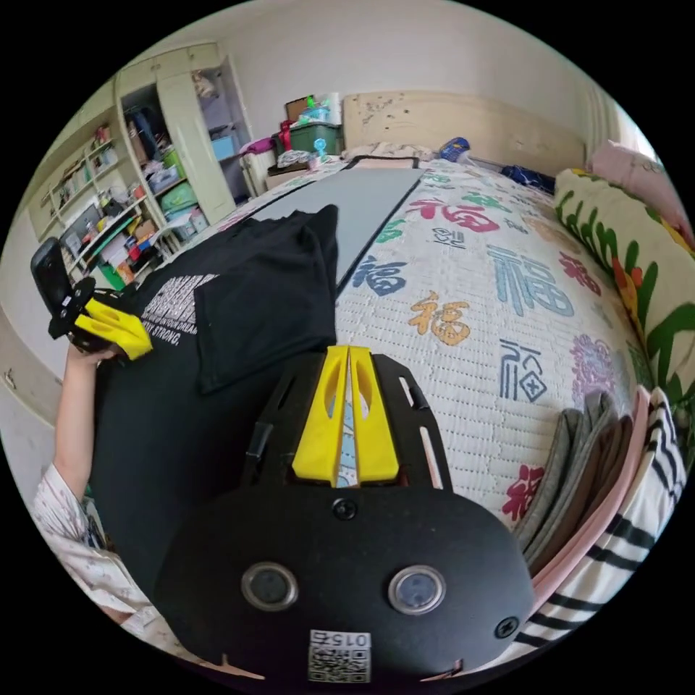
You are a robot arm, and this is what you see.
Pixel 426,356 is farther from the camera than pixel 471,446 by 6 cm.
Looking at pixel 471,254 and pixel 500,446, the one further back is pixel 471,254.
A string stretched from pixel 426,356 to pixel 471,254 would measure 29 cm.
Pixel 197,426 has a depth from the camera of 23 cm.
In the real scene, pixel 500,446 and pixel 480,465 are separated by 4 cm, point to point.
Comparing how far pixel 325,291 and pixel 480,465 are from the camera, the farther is pixel 325,291.
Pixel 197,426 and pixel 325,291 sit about 29 cm from each other.
